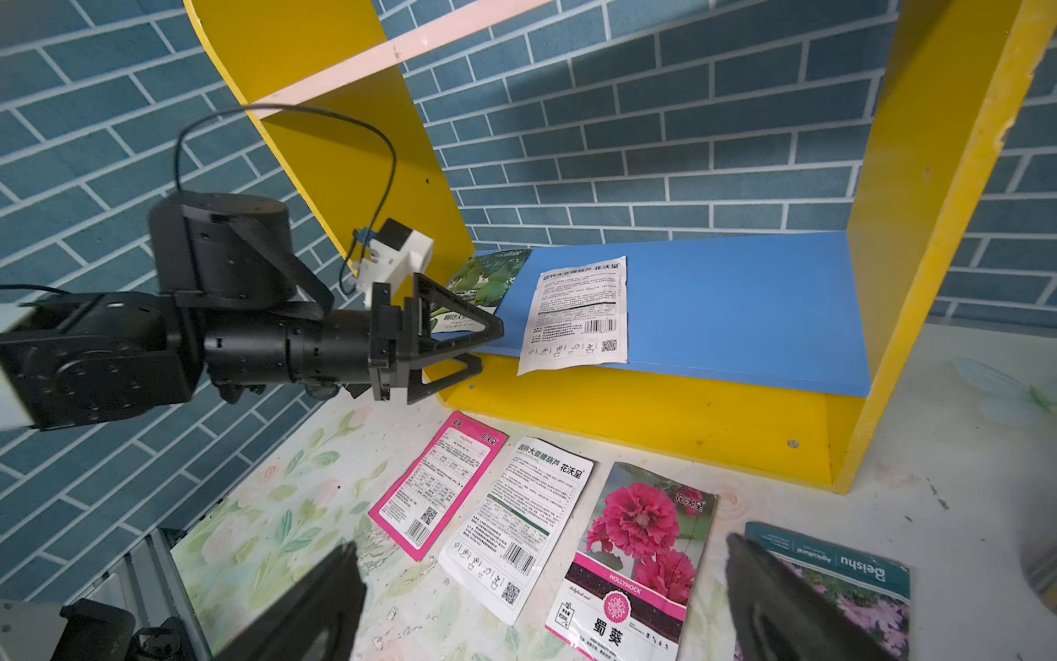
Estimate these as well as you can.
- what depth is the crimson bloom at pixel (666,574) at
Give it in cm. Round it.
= 35
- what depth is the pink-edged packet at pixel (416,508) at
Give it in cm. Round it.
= 48
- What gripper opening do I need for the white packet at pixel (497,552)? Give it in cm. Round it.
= 10
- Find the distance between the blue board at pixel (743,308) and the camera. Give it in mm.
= 356
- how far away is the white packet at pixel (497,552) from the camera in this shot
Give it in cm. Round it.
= 41
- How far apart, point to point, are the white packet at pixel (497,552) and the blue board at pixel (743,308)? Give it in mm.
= 347
